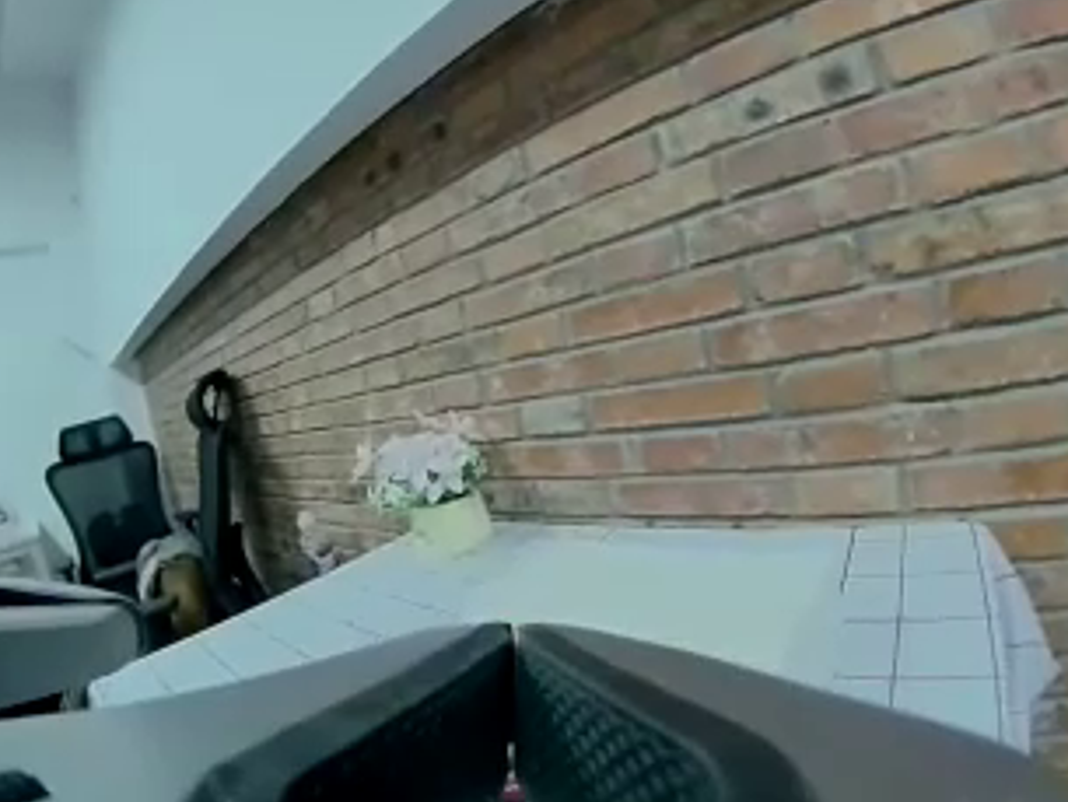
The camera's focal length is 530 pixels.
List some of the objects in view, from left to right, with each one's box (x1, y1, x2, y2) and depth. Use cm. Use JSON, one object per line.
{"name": "black office chair", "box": [46, 417, 172, 599], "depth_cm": 204.3}
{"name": "black office chair", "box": [186, 371, 270, 616], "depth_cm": 153.2}
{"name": "white flower pot", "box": [410, 490, 490, 557], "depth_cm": 72.8}

